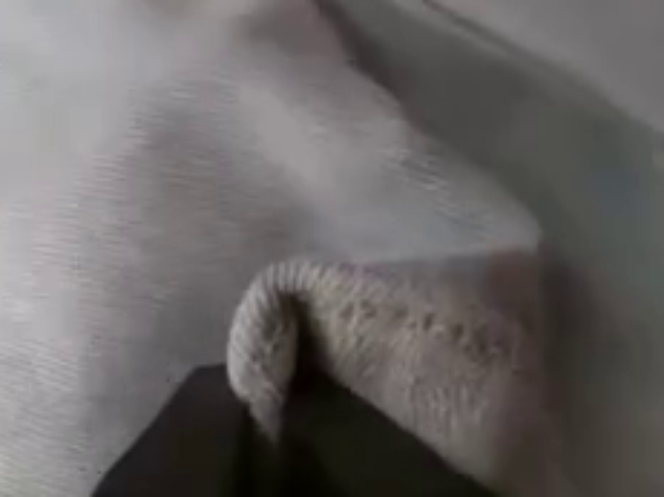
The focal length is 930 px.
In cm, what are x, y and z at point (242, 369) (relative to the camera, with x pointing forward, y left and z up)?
(9.8, 1.0, -1.3)

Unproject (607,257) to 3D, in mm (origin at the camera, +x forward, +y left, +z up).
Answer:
(127, -34, -1)

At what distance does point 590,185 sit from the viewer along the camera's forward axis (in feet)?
0.422

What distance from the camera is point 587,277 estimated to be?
0.416 ft

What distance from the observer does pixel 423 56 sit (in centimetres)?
13.5

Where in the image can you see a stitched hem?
[383,326]

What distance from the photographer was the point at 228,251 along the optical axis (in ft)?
0.426

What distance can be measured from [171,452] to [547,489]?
0.202ft

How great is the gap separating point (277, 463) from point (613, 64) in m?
0.072

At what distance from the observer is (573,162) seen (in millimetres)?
129

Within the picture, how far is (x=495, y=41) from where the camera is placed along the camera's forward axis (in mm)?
133

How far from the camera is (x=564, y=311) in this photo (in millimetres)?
126

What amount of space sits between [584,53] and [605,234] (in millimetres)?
24

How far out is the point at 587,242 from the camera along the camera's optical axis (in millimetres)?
127
